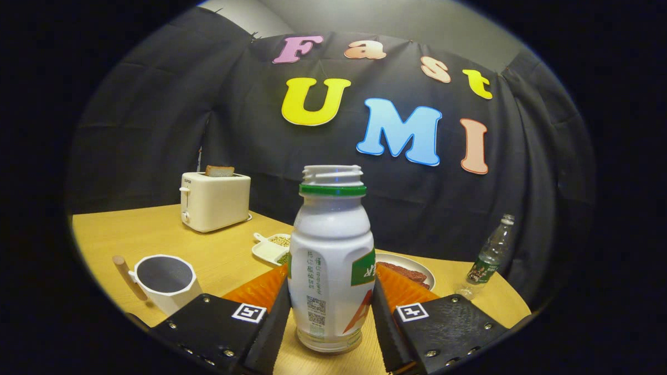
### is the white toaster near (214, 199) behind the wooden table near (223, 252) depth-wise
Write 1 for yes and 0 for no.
1

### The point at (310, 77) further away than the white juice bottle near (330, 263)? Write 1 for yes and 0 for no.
1

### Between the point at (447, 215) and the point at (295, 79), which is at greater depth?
the point at (295, 79)

